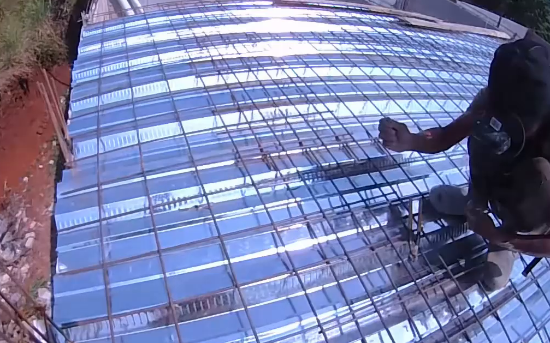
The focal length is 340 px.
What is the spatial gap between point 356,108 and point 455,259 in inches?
31.17

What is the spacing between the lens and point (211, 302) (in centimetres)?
74.2

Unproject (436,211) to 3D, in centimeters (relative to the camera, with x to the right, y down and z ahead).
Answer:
(54.9, 11.6, 104.0)

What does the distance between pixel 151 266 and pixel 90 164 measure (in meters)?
0.570

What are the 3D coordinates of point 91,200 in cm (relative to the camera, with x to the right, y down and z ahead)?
(-54.6, 7.5, 90.0)

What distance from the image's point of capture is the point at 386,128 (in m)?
0.864

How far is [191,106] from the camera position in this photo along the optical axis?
1308mm

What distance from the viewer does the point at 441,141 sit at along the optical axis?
92.9 cm

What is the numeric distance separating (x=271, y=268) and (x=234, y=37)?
1.539 meters

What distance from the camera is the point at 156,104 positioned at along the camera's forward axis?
1.298 m

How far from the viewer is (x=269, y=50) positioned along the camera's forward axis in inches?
71.38

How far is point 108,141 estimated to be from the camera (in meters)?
1.136

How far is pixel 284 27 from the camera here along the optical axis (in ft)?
7.092

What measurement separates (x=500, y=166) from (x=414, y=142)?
11.27 inches

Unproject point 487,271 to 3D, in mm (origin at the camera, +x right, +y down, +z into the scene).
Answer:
(679, 276, 870)

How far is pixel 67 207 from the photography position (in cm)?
87.5
